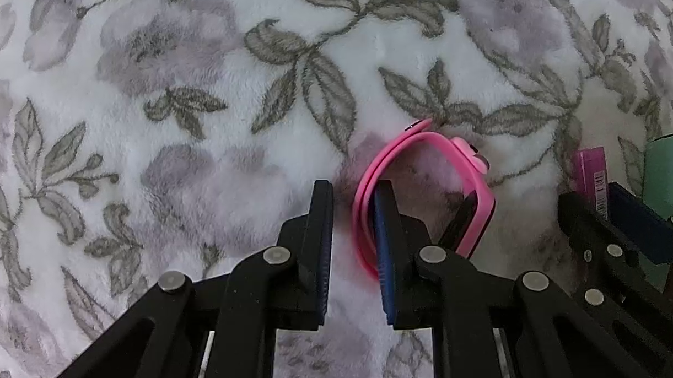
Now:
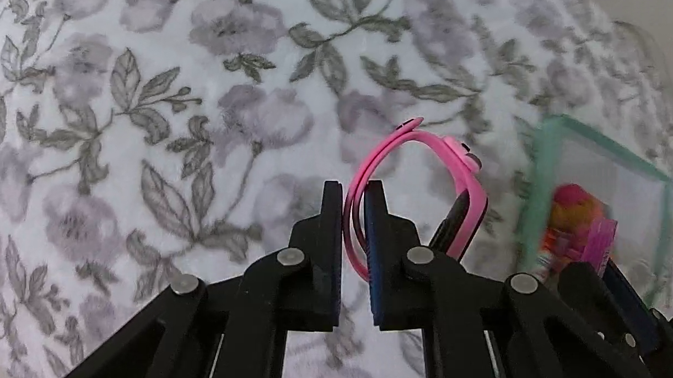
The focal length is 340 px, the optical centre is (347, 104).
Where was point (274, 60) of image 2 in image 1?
[222, 95]
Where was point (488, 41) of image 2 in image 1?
[574, 21]
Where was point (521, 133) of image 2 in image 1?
[628, 162]
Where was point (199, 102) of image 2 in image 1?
[115, 179]
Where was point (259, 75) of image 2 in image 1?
[199, 125]
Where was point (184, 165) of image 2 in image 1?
[111, 278]
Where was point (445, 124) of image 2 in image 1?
[529, 173]
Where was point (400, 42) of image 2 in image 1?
[444, 34]
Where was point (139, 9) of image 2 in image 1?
[43, 35]
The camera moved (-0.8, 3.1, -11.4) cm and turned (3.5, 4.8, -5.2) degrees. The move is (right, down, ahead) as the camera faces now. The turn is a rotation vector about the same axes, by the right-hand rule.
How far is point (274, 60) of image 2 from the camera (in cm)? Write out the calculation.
In image 1: (222, 95)
Lens distortion: small
With the camera's turn undone = (222, 95) rotated by (-3.5, -4.8, 5.2) degrees = (189, 103)
Shift in x = 189 − 274 = -85 px
Pixels from centre = 189 − 347 = -158 px
Depth = (focal length × move right − pixels from centre × move ahead) ÷ shift = (340 × (-0.8) − (-158) × (-11.4)) ÷ (-85) = (-272 − 1801.2) ÷ (-85) = -2073.2 ÷ (-85) = 24.4 cm
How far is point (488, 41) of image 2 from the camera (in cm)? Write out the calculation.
In image 1: (574, 21)
Lens distortion: too large to triangulate
Estimated depth ≈ 28.5 cm
